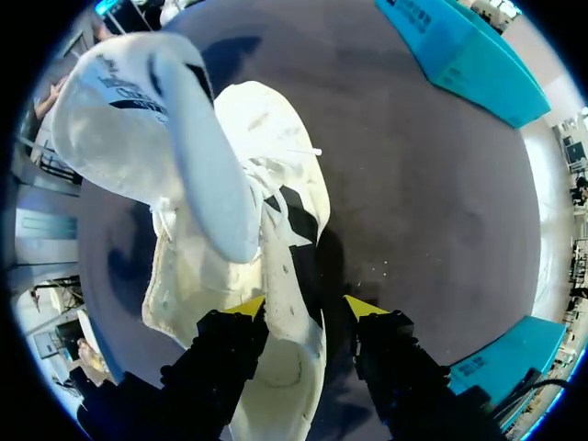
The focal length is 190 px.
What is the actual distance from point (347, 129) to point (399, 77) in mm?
136

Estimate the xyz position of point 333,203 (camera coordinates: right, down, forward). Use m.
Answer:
(0.025, -0.020, 0.174)

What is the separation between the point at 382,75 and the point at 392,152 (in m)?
0.124

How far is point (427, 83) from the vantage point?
0.614 feet

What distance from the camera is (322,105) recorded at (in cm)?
18.1

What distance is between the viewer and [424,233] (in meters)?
0.173

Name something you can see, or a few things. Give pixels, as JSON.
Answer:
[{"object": "tongue", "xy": [157, 110]}, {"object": "shoe", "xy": [231, 211]}]

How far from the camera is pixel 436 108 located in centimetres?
18.4

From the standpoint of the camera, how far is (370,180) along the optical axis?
0.578ft

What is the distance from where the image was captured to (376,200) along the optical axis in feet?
0.574

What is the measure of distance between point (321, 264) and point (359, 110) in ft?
0.552

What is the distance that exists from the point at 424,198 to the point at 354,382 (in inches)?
8.62

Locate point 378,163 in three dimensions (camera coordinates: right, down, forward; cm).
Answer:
(7.2, -6.3, 17.8)

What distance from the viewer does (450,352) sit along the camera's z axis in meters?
0.163

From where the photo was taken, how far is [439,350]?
6.44 inches
